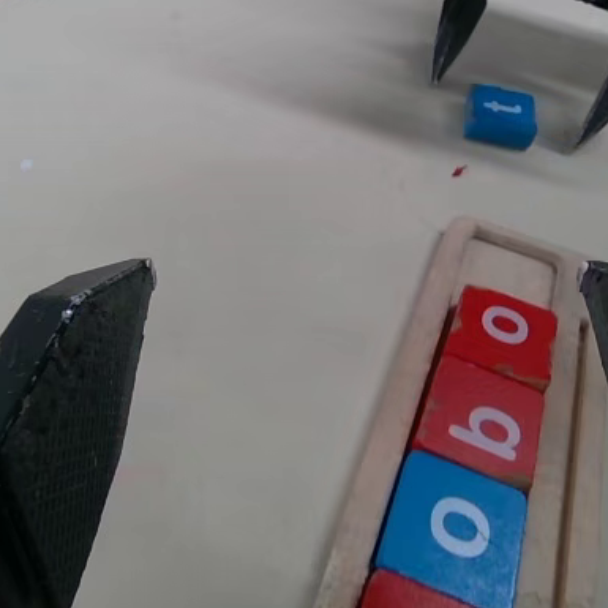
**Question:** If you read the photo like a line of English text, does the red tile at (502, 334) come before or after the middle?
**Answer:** after

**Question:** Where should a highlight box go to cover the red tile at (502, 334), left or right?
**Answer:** right

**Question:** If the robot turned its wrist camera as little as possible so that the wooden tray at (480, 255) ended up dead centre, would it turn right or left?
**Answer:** right

